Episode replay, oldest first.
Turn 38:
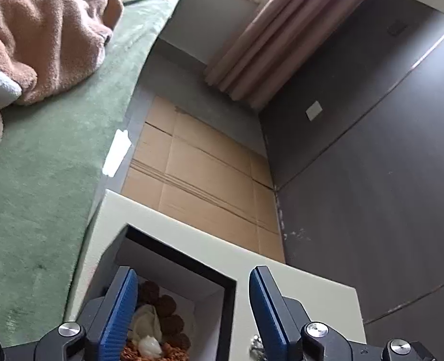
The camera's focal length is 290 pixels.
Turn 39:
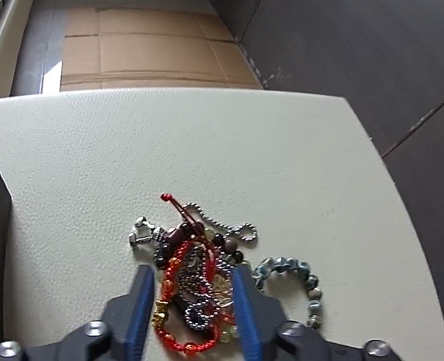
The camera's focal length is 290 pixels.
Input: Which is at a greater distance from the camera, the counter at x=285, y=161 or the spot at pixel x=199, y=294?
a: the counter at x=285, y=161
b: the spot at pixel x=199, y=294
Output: a: the counter at x=285, y=161
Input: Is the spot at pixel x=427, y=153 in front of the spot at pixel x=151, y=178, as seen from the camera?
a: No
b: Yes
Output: a: No
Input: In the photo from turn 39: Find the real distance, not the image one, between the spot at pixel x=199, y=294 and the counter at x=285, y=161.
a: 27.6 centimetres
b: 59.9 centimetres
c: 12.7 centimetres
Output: c: 12.7 centimetres
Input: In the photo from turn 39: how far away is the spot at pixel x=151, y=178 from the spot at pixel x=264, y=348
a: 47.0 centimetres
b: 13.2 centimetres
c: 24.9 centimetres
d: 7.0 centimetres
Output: b: 13.2 centimetres
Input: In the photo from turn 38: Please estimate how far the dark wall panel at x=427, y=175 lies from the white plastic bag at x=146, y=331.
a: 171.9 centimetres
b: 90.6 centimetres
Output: b: 90.6 centimetres
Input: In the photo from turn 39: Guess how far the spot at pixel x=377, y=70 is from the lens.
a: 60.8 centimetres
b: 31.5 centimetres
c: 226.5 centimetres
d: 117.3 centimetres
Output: a: 60.8 centimetres
